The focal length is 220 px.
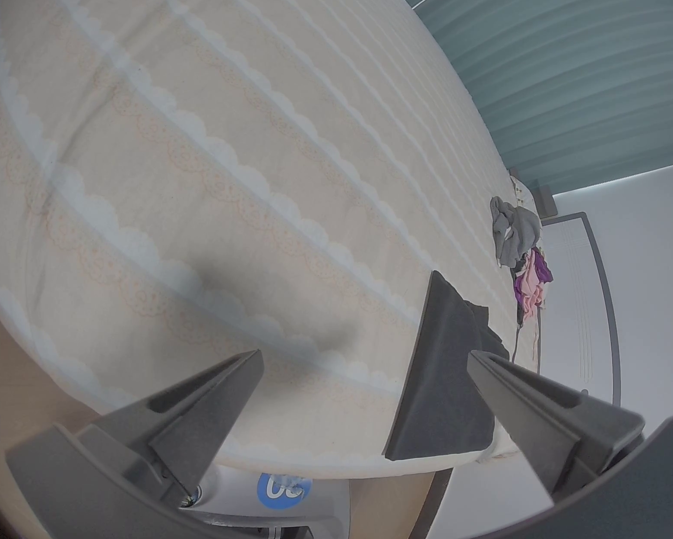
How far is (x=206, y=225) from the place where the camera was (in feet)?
0.399

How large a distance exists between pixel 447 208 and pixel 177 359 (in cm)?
37.1

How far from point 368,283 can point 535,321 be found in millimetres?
1307

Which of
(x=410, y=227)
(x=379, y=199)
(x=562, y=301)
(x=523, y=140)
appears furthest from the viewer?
(x=523, y=140)

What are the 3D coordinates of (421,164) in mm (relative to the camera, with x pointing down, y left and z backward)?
(-154, -121, -290)

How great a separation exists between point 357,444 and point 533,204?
58.26 inches

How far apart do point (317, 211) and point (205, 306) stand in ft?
0.339

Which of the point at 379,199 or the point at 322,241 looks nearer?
the point at 322,241

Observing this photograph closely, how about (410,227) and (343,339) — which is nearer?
(343,339)

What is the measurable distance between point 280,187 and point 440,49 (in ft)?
4.073

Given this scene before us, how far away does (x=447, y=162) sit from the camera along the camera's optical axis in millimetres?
363

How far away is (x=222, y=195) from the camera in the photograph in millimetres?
129

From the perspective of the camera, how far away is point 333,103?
19.6 centimetres

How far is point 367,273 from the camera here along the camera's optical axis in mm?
197

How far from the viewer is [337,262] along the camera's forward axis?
178 mm

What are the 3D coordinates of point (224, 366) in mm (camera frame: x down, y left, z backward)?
(37, 43, -80)

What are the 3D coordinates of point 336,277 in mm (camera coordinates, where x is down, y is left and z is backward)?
(6, 0, -176)

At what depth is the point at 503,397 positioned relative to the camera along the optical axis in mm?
60

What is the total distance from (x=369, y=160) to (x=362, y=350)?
0.187 metres

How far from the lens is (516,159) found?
123.0 centimetres

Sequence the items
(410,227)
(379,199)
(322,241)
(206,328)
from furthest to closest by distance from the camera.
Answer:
(410,227), (379,199), (322,241), (206,328)

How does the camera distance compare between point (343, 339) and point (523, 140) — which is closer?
point (343, 339)

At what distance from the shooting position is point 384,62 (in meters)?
0.278
